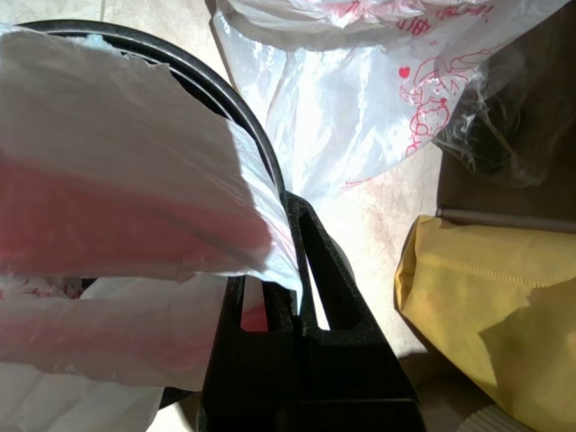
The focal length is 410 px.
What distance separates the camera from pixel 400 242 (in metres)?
0.648

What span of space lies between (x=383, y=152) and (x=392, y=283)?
0.212 m

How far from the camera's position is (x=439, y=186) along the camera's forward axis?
673 millimetres

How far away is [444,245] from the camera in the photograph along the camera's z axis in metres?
0.585

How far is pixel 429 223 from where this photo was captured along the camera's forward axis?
2.112 ft

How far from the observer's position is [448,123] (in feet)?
2.065

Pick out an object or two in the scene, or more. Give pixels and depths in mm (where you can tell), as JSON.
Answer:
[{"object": "bin", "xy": [224, 97], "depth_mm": 237}, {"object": "new bag", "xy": [90, 199]}]

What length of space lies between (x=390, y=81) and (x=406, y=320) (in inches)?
14.13

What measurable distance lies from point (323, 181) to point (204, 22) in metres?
0.240

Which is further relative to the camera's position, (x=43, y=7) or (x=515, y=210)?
(x=515, y=210)

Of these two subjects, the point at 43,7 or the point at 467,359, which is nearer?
the point at 43,7

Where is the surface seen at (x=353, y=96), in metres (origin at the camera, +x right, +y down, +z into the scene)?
(0.078, -0.146, 0.514)

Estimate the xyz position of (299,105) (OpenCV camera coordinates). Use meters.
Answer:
(0.013, -0.133, 0.503)

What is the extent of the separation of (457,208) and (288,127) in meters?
0.343

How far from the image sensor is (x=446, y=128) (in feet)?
2.086

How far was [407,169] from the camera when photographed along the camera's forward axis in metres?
0.645

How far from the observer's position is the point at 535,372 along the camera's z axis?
50.1cm
